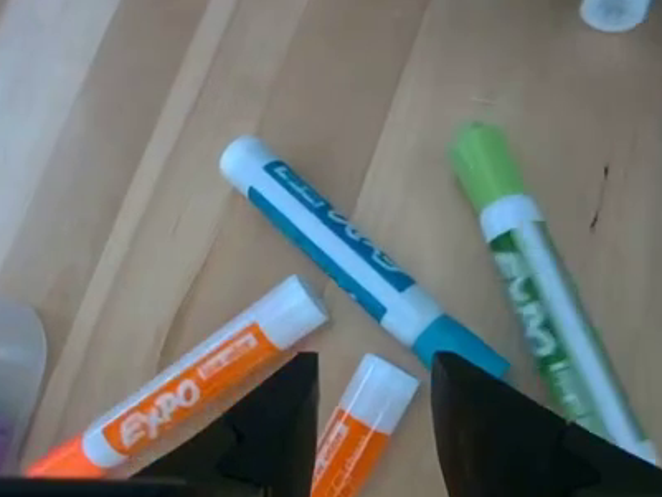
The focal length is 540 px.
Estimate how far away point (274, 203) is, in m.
0.17
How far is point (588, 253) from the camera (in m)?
0.16
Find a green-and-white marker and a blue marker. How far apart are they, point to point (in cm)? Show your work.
Green-and-white marker: at (560, 332), depth ≈ 14.4 cm
Blue marker: at (299, 212), depth ≈ 16.9 cm
Offset in the image plane ≈ 8.0 cm
Depth offset = 16.9 − 14.4 = 2.5 cm
Straight-line distance = √(offset in the image plane² + depth offset²) = √(8.0² + 2.5²) = 8.4 cm
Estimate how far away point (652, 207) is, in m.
0.16
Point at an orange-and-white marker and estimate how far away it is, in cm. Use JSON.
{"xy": [284, 316], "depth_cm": 16.7}
